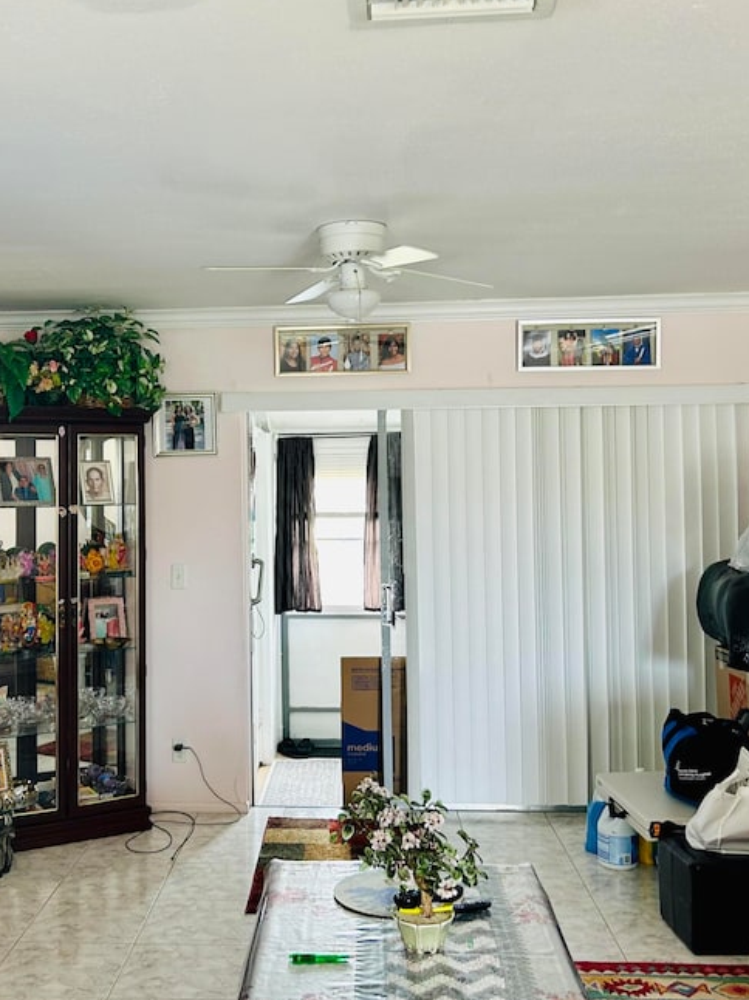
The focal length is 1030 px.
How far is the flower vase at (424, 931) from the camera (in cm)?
259.0
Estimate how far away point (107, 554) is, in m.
4.832
